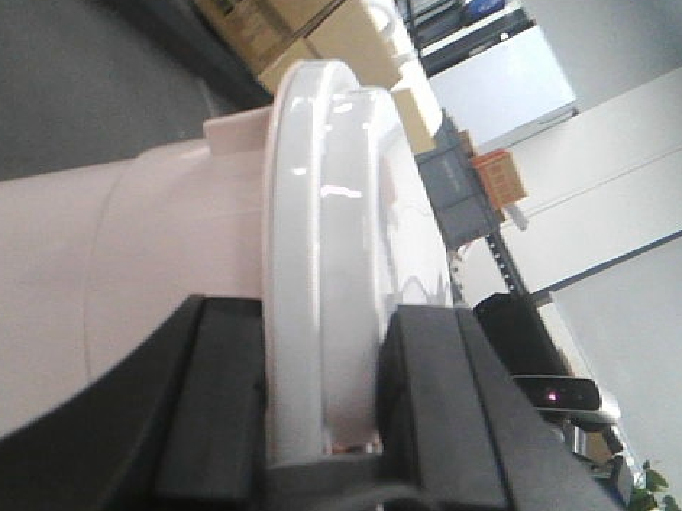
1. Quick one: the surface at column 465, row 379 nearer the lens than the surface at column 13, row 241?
Yes
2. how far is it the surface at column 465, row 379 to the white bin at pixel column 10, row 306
Approx. 13.7 cm
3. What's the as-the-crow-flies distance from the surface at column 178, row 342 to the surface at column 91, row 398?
Approx. 1.6 cm
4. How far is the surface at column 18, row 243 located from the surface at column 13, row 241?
Approx. 0.3 cm
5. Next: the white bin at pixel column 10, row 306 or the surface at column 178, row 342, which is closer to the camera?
The surface at column 178, row 342
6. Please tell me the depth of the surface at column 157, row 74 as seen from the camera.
Approx. 113.8 cm
